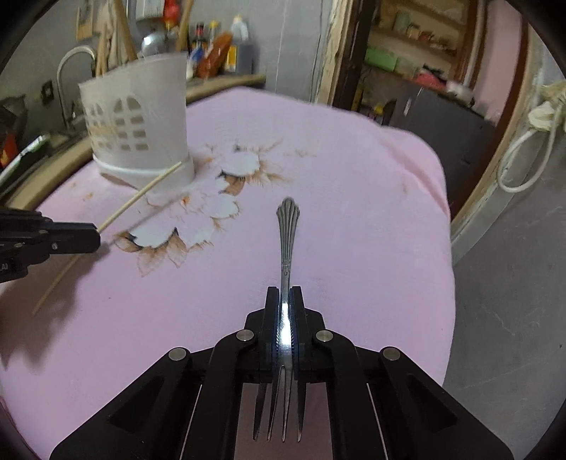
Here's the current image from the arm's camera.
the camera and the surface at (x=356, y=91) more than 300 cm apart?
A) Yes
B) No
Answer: B
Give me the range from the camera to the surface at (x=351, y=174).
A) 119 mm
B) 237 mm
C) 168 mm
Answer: B
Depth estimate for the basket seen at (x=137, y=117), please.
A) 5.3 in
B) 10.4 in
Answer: A
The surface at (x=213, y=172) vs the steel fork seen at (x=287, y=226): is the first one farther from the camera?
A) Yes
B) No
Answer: A
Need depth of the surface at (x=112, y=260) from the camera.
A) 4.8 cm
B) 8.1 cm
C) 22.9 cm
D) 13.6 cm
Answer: D
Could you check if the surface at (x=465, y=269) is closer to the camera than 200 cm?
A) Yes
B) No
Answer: A
